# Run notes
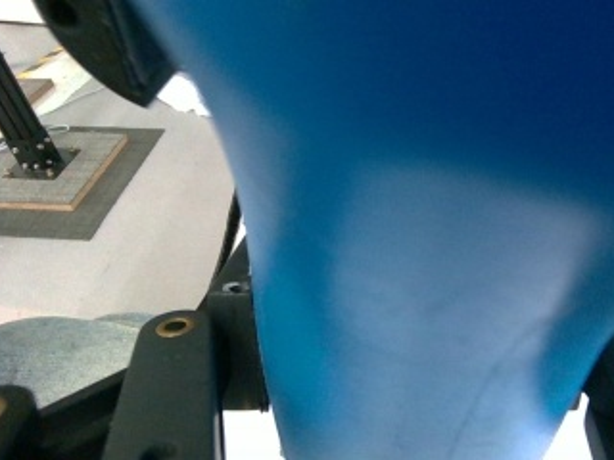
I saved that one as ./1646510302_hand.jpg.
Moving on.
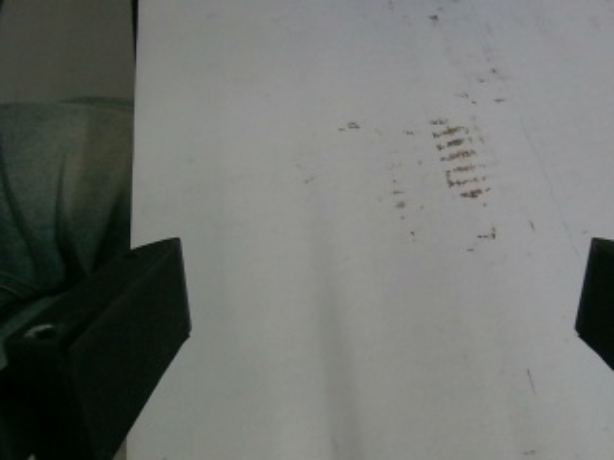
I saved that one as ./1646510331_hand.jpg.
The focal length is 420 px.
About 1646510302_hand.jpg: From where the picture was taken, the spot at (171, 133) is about 164cm away.
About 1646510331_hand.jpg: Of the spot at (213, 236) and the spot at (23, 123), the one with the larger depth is the spot at (23, 123).
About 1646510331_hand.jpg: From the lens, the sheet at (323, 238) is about 28cm away.
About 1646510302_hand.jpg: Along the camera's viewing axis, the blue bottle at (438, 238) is 5cm out.
